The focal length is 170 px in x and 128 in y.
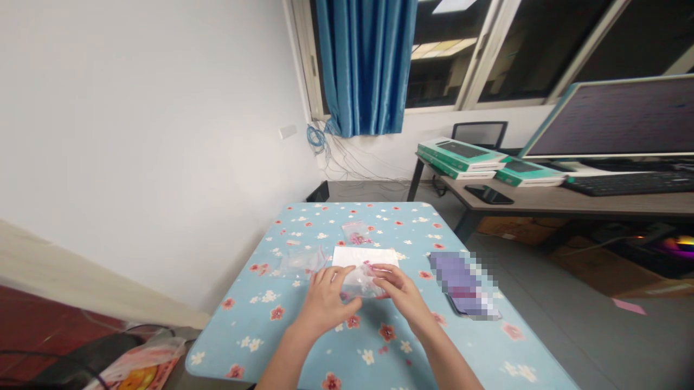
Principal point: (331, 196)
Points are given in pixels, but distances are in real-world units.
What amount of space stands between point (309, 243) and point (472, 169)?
2.482ft

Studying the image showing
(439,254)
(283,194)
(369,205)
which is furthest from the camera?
(283,194)

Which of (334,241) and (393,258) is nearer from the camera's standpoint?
(393,258)

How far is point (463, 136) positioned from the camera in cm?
184.7

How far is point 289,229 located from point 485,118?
2292mm

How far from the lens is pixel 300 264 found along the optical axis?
0.45 metres

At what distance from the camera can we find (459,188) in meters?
0.68

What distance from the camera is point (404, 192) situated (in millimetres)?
1982

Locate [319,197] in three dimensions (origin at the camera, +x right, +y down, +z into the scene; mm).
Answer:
(-104, 10, 1502)

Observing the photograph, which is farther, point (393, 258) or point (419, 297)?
point (393, 258)

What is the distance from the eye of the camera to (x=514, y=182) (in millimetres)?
661

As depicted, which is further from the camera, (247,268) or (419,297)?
(247,268)

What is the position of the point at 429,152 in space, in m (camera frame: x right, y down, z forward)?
(0.571, -0.341, 1.011)

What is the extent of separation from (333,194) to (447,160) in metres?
1.40

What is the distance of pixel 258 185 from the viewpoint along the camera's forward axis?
0.88 metres

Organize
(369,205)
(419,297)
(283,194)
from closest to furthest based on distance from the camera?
(419,297) < (369,205) < (283,194)

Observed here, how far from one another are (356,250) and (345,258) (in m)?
0.04

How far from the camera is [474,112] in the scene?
1.75m

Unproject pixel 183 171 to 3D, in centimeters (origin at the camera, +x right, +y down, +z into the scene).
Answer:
(-47.1, -10.6, 55.3)

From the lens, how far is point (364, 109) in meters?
1.66

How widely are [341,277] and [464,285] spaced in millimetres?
277

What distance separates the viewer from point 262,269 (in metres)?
0.46

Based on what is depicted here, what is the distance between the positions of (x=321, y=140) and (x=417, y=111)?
123.5 cm
